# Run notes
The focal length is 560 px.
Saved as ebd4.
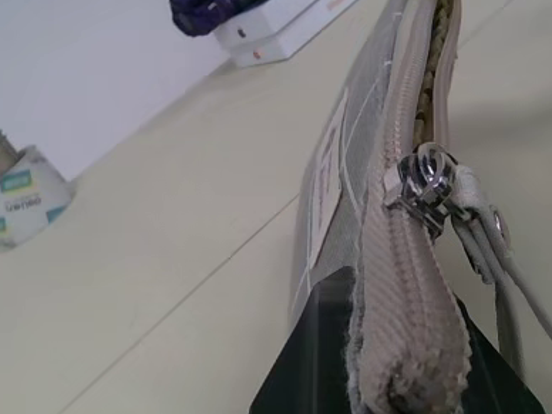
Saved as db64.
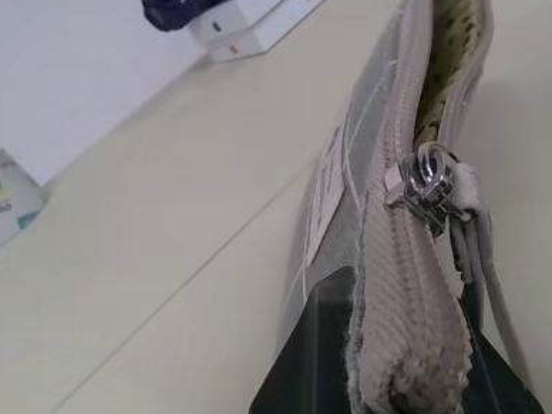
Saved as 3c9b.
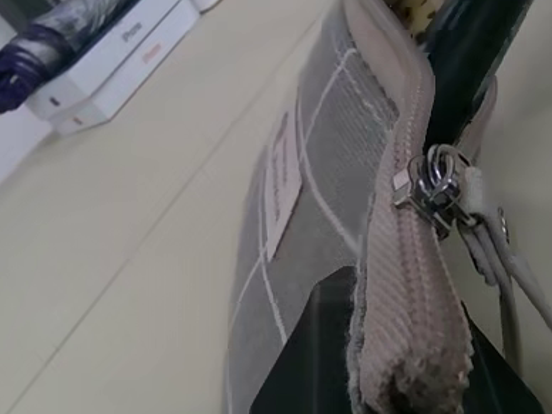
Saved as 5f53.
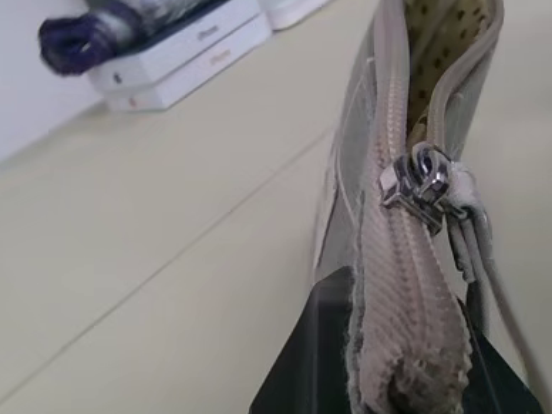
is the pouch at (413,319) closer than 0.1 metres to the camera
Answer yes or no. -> Yes
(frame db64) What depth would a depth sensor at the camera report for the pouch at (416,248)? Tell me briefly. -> Somewhere near 0.070 metres.
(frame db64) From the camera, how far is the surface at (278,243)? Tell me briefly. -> Depth: 0.256 metres.
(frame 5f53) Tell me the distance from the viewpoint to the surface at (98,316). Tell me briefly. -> About 0.279 metres from the camera.
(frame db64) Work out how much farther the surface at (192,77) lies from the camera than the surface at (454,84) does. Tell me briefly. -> My estimate is 0.491 metres.
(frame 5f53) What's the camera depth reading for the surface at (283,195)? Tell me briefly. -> That's 0.309 metres.
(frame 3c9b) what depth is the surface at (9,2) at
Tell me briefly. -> I'd estimate 0.861 metres.
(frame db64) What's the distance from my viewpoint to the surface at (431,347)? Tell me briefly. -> 0.059 metres from the camera.
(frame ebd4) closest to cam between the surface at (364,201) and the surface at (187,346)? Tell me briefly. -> Should be the surface at (364,201).
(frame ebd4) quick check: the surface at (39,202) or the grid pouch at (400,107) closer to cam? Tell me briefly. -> The grid pouch at (400,107) is in front.
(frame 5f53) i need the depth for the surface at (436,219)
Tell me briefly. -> I'd say 0.073 metres.
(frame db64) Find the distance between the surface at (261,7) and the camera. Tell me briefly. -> About 0.518 metres.
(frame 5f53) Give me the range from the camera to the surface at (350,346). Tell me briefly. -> Roughly 0.065 metres from the viewpoint.
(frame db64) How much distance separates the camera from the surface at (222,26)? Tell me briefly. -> The surface at (222,26) sits about 0.531 metres away.
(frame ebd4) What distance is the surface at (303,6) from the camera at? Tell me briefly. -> 0.547 metres.
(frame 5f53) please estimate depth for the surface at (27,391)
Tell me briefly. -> Its depth is about 0.246 metres.
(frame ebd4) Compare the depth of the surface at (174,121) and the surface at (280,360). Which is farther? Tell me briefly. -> the surface at (174,121)
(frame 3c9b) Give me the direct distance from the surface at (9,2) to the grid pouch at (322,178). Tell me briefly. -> The distance is about 0.882 metres.
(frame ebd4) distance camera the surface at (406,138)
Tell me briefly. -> Around 0.091 metres.
